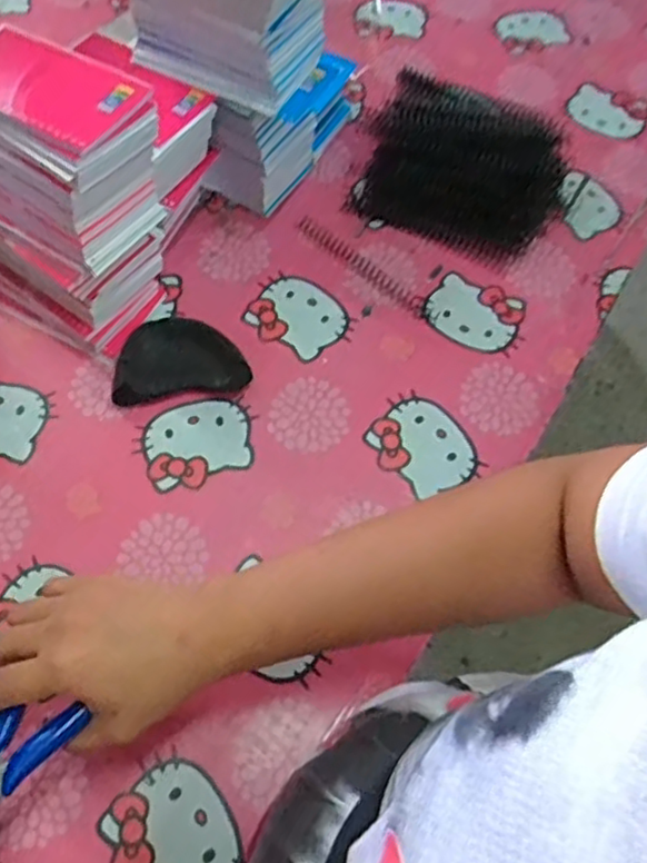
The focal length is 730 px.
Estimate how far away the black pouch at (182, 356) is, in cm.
57.7
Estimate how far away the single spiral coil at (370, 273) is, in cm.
63.9
